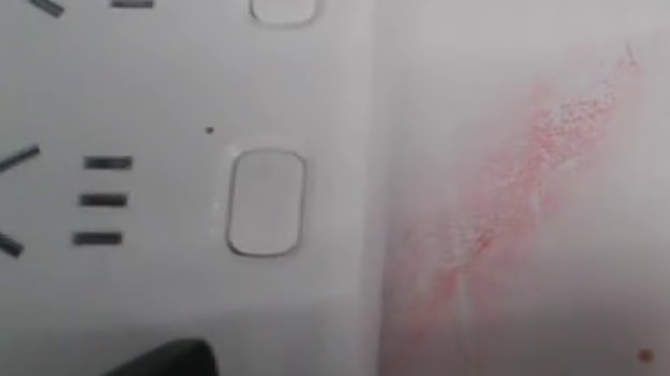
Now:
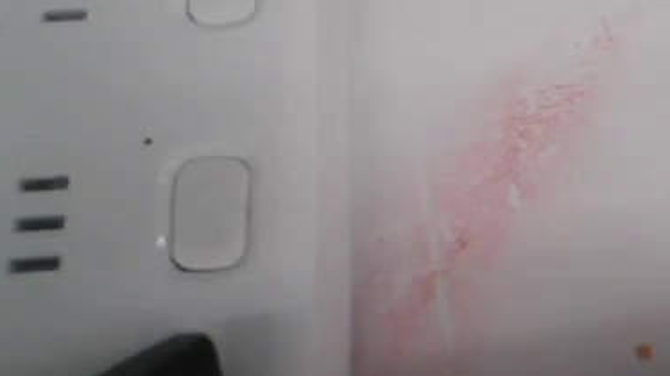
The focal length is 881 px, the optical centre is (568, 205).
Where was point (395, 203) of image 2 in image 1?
[423, 200]
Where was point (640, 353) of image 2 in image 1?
[643, 356]
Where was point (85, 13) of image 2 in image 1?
[152, 2]
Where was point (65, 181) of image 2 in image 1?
[128, 161]
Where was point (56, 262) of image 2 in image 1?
[118, 238]
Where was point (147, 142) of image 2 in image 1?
[208, 130]
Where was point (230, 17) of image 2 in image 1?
[291, 18]
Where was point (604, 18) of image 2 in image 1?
[628, 42]
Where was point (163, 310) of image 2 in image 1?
[218, 290]
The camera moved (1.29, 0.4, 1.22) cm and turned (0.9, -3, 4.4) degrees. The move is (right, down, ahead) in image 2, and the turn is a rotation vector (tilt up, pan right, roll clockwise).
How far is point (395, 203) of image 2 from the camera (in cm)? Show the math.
Same point in image 1: (423, 200)
Lens distortion: small
Corrected for the turn = (423, 200) rotated by (-0.9, 3, -4.4) degrees = (471, 223)
Disparity in x = 471 - 395 = 76 px
Pixels from centre = 471 - 568 = -97 px
Depth = (focal length * move right - pixels from centre * move ahead) / disparity = (881 * 1.29 - (-97) * 1.22) / 76 = (1136.49 - (-118.34)) / 76 = 1254.83 / 76 = 16.5 cm
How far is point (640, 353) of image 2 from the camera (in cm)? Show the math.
Same point in image 1: (643, 356)
Lens distortion: small
Corrected for the turn = (643, 356) rotated by (-0.9, 3, -4.4) degrees = (702, 363)
Disparity in x = 702 - 640 = 62 px
Pixels from centre = 702 - 568 = 134 px
Depth = (focal length * move right - pixels from centre * move ahead) / disparity = (881 * 1.29 - 134 * 1.22) / 62 = (1136.49 - 163.48) / 62 = 973.01 / 62 = 15.7 cm
